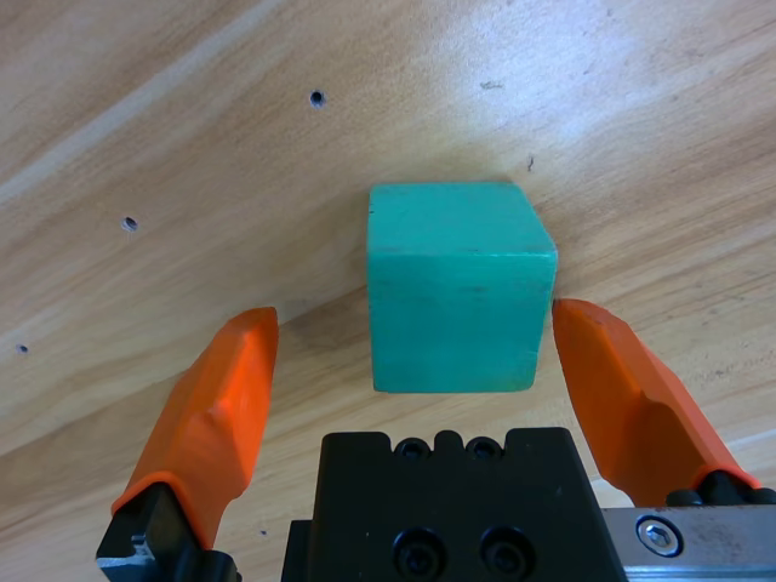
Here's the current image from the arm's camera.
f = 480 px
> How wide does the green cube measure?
That'd be about 4.0 cm.
